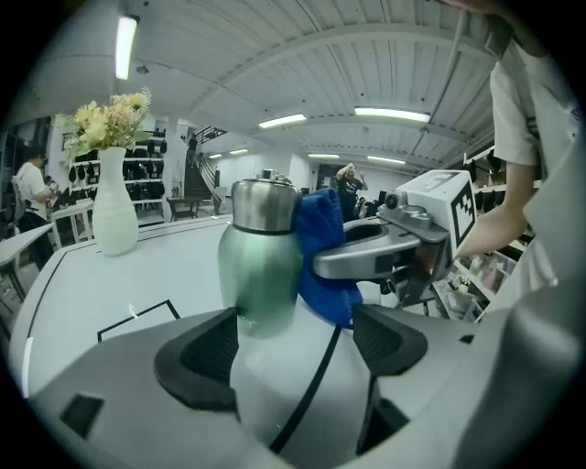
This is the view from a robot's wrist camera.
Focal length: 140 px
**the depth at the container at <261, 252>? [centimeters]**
7.6 centimeters

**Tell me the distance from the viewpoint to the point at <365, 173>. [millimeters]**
4355 millimeters

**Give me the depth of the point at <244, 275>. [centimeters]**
8.5 centimeters

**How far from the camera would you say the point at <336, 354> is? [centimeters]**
10.7 centimeters

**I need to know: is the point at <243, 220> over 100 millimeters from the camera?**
no

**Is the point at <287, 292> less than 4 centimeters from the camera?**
no

